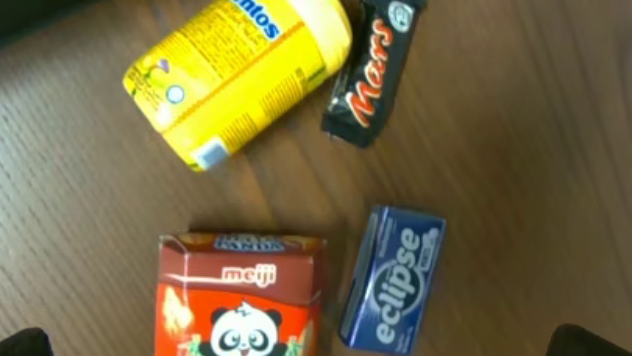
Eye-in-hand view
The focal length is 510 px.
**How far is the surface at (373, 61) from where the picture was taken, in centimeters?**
25.3

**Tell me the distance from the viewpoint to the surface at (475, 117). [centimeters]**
29.2

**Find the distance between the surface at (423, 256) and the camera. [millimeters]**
267

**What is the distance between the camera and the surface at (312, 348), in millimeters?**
251

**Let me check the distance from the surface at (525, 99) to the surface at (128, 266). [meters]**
0.239

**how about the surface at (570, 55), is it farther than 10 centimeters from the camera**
Yes

